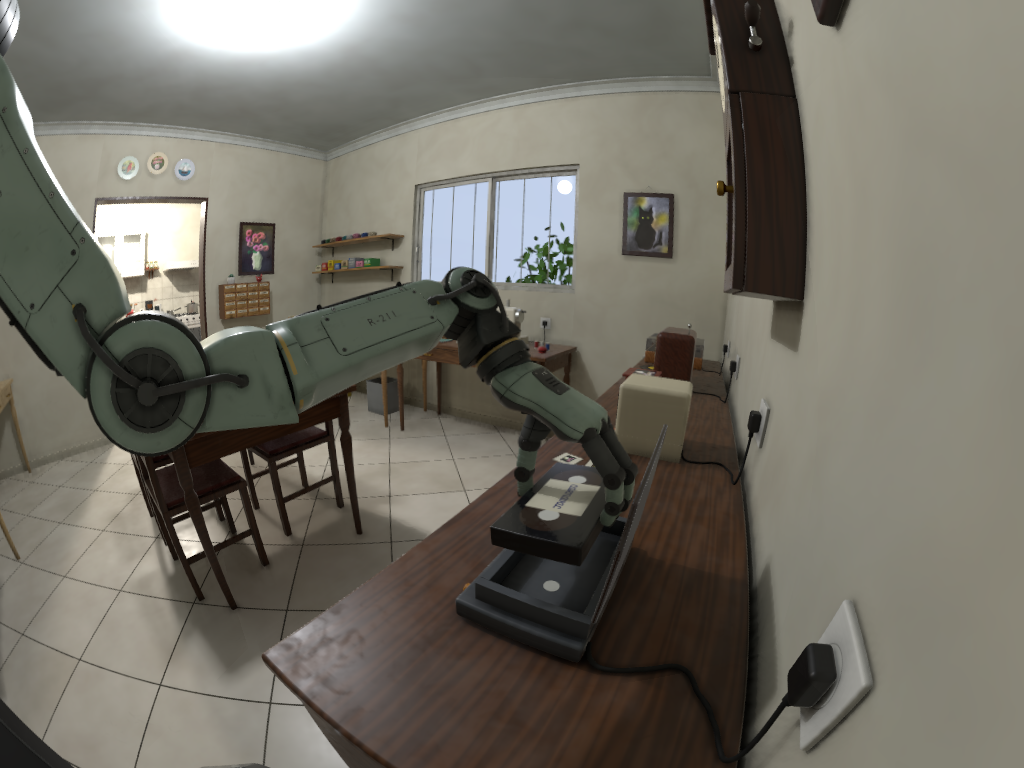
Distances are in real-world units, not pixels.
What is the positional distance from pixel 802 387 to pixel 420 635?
589 mm

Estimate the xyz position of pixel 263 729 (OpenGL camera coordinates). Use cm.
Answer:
(-73.3, -101.9, -65.4)

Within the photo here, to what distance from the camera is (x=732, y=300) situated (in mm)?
1872

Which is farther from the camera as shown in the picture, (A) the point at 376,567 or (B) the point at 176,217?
(B) the point at 176,217

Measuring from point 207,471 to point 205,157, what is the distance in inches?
129.40

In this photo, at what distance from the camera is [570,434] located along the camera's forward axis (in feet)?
1.248

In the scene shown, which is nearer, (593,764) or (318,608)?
(593,764)

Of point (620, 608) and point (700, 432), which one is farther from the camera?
point (700, 432)

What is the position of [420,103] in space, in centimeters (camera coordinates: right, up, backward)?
(-79.1, 242.6, -270.7)

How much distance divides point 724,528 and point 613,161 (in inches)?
103.92

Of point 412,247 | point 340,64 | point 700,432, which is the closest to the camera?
point 700,432

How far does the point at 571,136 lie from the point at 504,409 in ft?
7.477

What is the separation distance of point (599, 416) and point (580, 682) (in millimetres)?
290

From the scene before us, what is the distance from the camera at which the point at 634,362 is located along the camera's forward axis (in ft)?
8.816

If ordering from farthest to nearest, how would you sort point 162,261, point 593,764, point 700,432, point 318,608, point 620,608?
point 162,261, point 318,608, point 700,432, point 620,608, point 593,764

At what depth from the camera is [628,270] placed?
2.570 meters

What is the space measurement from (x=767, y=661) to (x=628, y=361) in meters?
2.530

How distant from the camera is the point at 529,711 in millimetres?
284

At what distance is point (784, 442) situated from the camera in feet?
1.627

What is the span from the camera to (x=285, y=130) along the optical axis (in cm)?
284.4

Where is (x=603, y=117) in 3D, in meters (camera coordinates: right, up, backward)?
(0.678, 1.974, -2.371)

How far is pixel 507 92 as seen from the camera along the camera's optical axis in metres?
2.544

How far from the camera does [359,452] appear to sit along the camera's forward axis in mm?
2654
